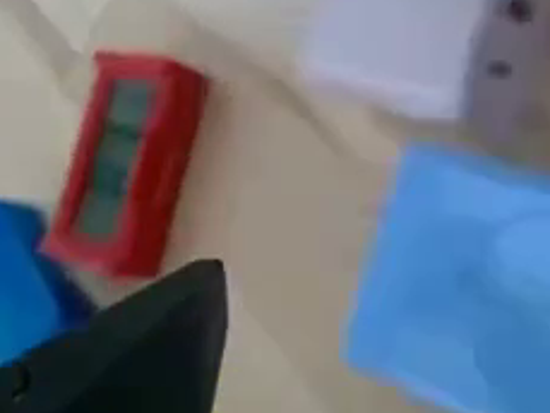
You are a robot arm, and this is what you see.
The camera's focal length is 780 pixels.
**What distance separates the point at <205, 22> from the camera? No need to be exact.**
24 cm

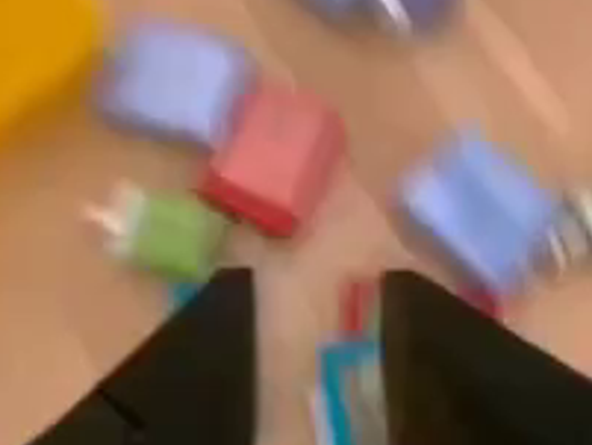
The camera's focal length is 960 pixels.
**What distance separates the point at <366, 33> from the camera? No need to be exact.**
42 cm

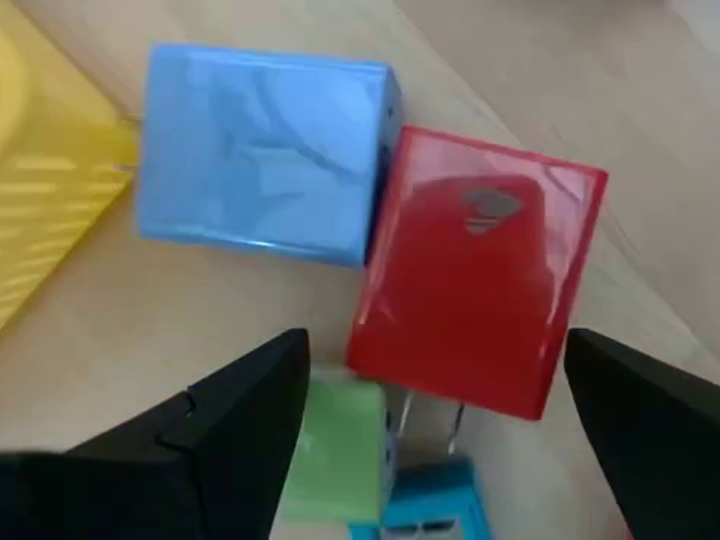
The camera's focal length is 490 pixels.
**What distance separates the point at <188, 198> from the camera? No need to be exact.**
11 cm

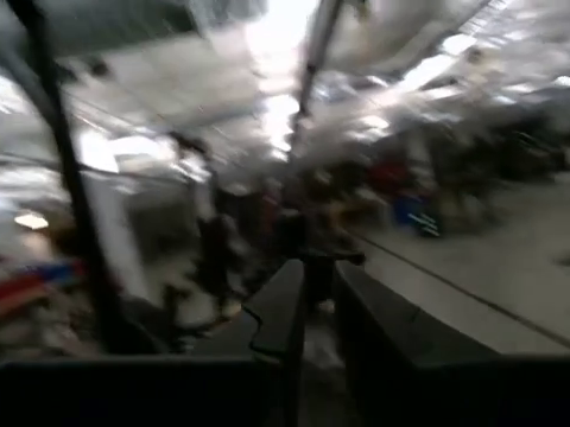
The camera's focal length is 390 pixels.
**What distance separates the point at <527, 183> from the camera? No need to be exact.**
478 cm

